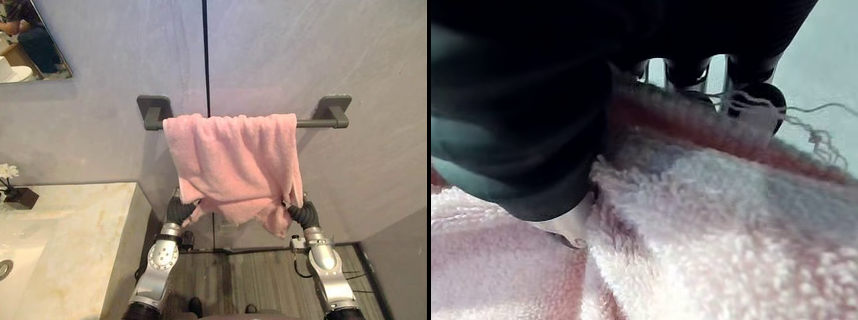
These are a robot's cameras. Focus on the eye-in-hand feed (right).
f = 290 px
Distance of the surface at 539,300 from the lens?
8.6 centimetres
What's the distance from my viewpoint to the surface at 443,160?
7.0 centimetres
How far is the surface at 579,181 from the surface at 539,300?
4.8 centimetres
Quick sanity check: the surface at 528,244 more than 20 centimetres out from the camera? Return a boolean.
false
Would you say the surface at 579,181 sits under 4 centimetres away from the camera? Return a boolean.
false
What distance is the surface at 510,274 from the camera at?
8.8 centimetres
